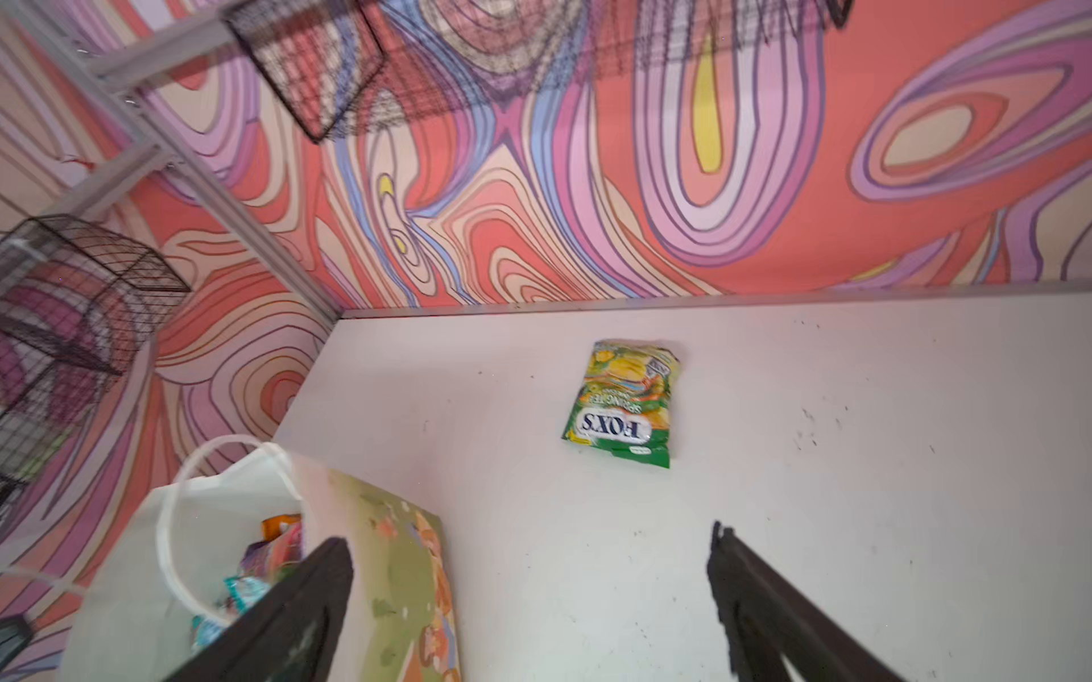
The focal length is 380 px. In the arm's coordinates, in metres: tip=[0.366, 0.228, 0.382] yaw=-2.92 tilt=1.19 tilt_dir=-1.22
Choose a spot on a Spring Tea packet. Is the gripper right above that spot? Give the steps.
Spring Tea packet: at (620, 418)
Going straight down, the gripper lands at: (639, 649)
Offset right in the image ~ 0.021 m (as if seen from straight overhead; perspective puts the point's pixel left of the landing spot)
Offset up in the image ~ 0.202 m
Image right, in the arm's axes = (cos(yaw), sin(yaw)) = (cos(-2.92), sin(-2.92)) = (-0.976, -0.220)
Image up, in the arm's axes = (-sin(yaw), cos(yaw)) = (0.220, -0.976)
Move = offset right * image right + offset up * image up = 0.021 * (-0.976, -0.220) + 0.202 * (0.220, -0.976) = (0.024, -0.202) m
Goal = tip + move = (0.366, 0.228) + (0.024, -0.202) = (0.390, 0.026) m
Distance to move = sqrt(0.024**2 + (-0.202)**2) = 0.203 m
Lined up (within 0.02 m)? 0.203 >= 0.02, so no
